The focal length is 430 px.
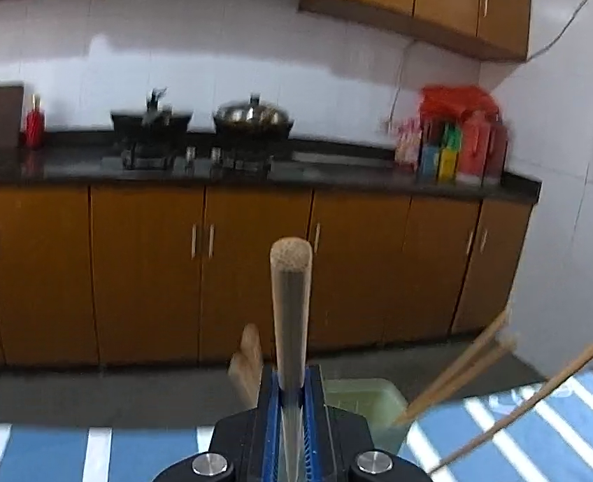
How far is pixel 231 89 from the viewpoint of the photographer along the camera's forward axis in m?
1.837

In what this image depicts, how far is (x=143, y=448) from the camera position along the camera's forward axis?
42.9 cm

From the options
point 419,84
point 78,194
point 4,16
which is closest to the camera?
point 78,194

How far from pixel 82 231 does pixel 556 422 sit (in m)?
1.355

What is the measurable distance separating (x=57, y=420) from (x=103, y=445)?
1.019 metres

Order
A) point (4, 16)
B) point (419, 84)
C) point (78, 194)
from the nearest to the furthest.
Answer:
point (78, 194) → point (4, 16) → point (419, 84)

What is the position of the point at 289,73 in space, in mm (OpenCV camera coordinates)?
(-32, -779, 1902)

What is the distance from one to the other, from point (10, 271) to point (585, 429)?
5.225 ft

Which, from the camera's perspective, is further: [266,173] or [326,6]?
[326,6]

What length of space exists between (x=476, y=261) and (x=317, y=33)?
4.240 ft

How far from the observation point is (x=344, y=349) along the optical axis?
6.093ft

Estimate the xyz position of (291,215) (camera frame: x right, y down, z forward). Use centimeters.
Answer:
(-1.6, -8.8, 151.1)

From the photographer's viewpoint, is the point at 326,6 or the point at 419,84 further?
the point at 419,84

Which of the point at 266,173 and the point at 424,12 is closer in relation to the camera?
the point at 266,173

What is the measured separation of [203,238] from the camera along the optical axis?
142.7 centimetres

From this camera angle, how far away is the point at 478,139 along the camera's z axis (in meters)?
1.893

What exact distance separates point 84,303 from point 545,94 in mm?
2223

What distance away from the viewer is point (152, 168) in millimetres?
1375

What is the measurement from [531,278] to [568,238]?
296 mm

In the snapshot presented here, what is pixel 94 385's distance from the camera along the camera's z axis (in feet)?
4.572

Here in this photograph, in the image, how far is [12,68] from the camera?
57.74 inches

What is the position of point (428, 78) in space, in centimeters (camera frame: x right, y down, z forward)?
(70.4, -87.8, 213.5)

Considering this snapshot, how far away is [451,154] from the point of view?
6.703 feet
